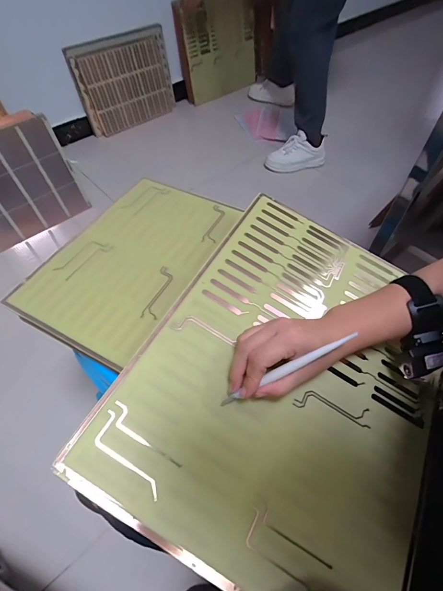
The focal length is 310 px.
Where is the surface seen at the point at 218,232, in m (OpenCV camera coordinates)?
(-0.005, -0.101, 0.500)

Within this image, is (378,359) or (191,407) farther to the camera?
(378,359)

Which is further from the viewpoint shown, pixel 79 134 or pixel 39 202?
pixel 79 134

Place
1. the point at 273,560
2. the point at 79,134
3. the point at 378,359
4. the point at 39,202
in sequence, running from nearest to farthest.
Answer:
1. the point at 273,560
2. the point at 378,359
3. the point at 39,202
4. the point at 79,134

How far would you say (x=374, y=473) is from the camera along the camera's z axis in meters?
0.325

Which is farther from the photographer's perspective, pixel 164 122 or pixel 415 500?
pixel 164 122

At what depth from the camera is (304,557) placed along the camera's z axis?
27.6 centimetres

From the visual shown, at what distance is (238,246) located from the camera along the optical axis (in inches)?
16.62

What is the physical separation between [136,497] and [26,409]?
895mm

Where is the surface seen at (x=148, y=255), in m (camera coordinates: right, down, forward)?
(-0.111, -0.060, 0.474)

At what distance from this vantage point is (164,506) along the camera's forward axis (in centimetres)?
27.3

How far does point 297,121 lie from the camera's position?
133.4 cm

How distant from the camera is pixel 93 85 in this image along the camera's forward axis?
1372mm

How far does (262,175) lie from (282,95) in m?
0.559

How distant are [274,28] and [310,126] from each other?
0.667 metres

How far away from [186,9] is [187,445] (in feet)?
5.558

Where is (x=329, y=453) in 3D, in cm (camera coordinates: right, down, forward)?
(11.3, 16.5, 32.5)

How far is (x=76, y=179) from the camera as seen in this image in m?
1.166

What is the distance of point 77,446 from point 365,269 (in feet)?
1.979

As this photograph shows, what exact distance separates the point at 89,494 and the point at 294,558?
0.188 m

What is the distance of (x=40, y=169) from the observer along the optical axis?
108.2 centimetres

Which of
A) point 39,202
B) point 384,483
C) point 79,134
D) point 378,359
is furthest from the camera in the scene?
point 79,134

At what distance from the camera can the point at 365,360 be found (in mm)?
381
